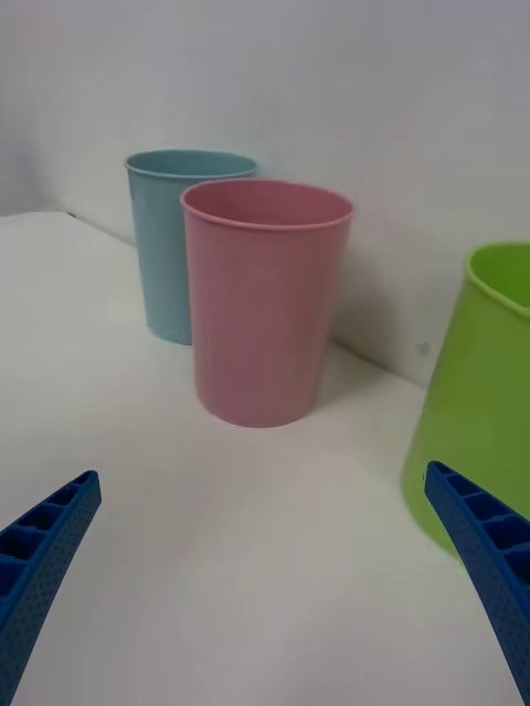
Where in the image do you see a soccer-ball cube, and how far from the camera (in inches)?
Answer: soccer-ball cube not visible
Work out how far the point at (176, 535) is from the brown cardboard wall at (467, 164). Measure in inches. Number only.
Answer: no brown cardboard wall in view
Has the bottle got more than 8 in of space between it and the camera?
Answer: can't see any bottle
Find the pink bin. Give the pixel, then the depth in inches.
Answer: (265, 309), 15.2 in
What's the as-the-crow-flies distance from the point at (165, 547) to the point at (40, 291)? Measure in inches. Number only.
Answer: 20.4
